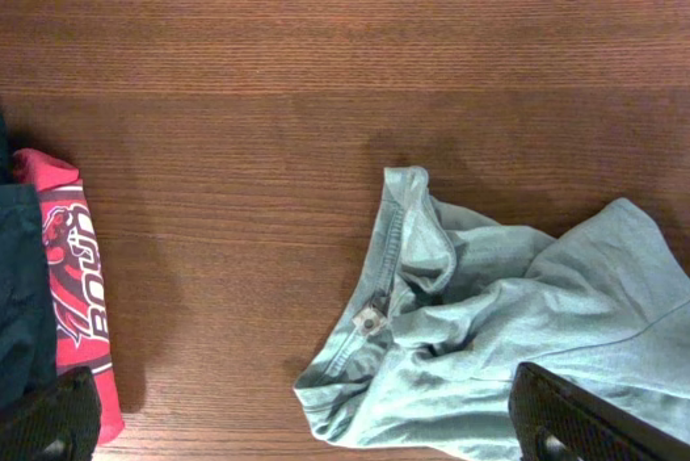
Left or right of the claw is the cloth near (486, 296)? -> Right.
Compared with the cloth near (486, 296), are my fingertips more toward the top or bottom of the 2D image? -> Bottom.
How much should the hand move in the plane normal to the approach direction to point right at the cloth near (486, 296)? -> Right by 10.6 cm, down by 7.0 cm.
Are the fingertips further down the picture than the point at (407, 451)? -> No.
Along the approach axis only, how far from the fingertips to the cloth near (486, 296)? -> About 14.1 cm.
